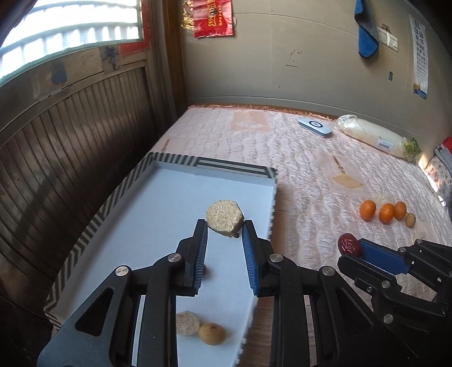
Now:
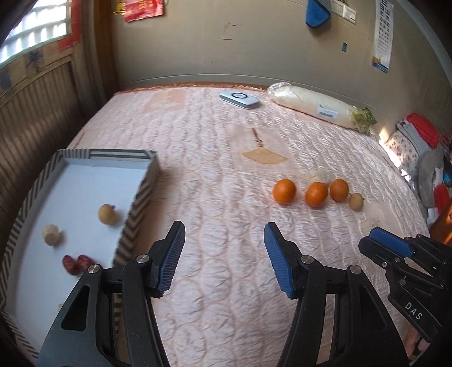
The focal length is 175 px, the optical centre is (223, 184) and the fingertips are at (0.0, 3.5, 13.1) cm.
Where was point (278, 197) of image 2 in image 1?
[365, 214]
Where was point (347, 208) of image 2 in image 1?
[404, 225]
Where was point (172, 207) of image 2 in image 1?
[290, 218]
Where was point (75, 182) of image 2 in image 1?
[171, 187]
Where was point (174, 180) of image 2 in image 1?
[286, 196]
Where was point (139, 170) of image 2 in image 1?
[260, 185]
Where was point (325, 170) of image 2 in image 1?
[389, 195]
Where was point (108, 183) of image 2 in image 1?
[218, 193]
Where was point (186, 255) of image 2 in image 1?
[309, 257]
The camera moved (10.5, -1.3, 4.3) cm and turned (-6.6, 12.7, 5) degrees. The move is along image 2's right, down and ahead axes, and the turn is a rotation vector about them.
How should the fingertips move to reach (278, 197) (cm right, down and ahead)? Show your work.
Same point in image 1: (365, 214)
Lens distortion: too large to triangulate
Depth ≈ 20.3 cm
Right of the camera ≈ 6.7 cm
Down from the camera ≈ 1.6 cm
From the fingertips = (right, down, depth) − fingertips = (6.7, 1.6, 20.3) − (0.0, 3.5, 13.1) = (6.7, -1.9, 7.2) cm
Is that point where the fingertips would close? no
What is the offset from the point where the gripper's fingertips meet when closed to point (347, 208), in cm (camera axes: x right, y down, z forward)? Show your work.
Same point in image 1: (404, 225)
Lens distortion: too large to triangulate
Depth ≈ 21.5 cm
Right of the camera ≈ 19.0 cm
Down from the camera ≈ 3.7 cm
From the fingertips = (right, down, depth) − fingertips = (19.0, 3.7, 21.5) − (0.0, 3.5, 13.1) = (19.0, 0.2, 8.4) cm
Is that point where the fingertips would close? no
